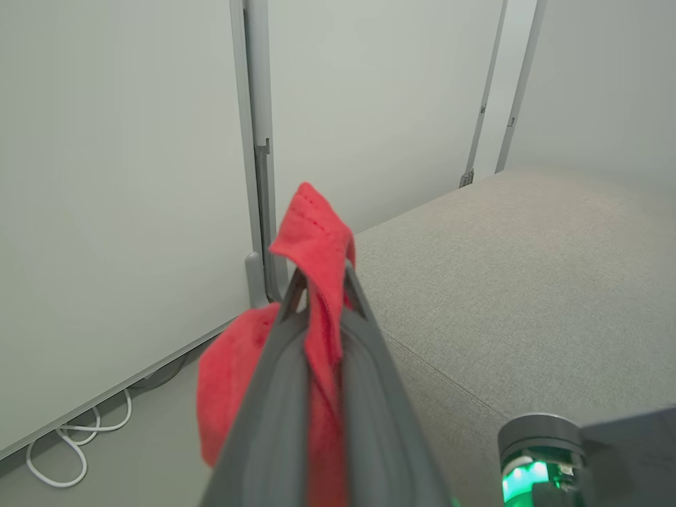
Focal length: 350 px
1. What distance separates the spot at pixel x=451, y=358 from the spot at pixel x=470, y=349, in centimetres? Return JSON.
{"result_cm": 2.6}
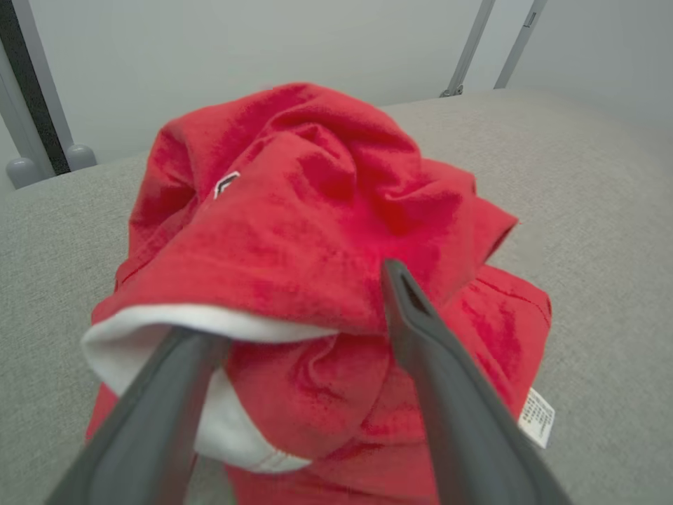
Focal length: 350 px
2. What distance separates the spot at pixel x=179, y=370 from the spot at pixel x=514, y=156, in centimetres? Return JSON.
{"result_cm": 44.2}
